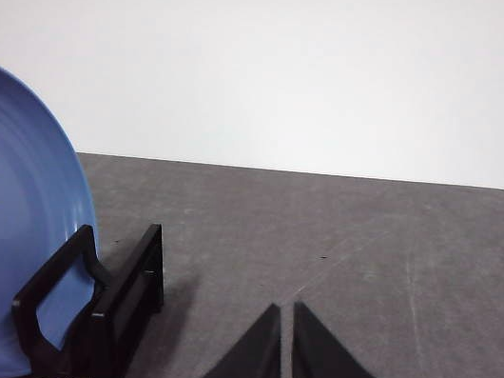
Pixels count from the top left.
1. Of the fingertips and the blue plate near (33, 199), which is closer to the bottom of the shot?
the fingertips
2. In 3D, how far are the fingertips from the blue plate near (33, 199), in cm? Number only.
28.5
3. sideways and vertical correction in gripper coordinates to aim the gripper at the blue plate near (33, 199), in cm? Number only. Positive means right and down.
(-19.2, 3.6)
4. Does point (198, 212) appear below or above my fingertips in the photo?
above
